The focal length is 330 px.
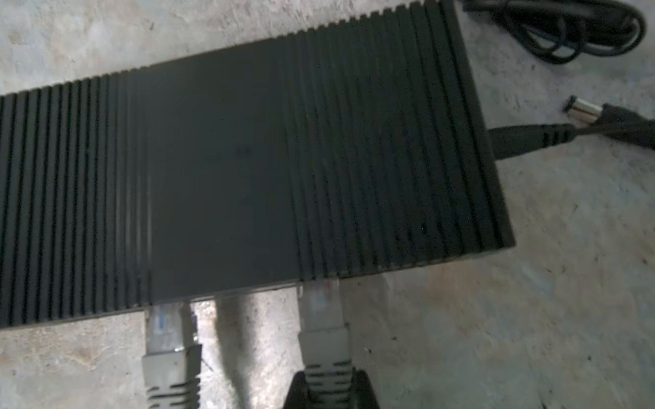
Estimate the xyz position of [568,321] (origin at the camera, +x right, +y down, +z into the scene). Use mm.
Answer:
(75, 34, 104)

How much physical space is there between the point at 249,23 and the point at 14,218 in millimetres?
97

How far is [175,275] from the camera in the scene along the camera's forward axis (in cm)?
9.3

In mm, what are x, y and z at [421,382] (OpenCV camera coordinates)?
(30, 53, 107)

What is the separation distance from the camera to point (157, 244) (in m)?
0.095

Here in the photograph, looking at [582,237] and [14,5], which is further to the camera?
[14,5]

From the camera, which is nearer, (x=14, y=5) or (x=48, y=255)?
(x=48, y=255)

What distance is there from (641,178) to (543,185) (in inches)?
1.17

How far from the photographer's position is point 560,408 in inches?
4.02

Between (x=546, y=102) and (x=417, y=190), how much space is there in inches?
2.39

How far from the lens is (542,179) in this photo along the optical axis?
0.356ft

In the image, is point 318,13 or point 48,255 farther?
point 318,13

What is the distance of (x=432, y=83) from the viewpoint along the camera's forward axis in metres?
0.091

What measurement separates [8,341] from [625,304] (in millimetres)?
212

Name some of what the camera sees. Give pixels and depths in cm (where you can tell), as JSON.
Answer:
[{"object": "black lead", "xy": [524, 139], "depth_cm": 10.5}, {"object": "switch", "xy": [232, 163], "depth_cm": 9.7}, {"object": "plug", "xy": [321, 317]}]

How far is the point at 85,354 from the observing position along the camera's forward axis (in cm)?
12.2

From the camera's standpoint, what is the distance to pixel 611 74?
0.357 feet

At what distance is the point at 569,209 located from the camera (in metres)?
0.107
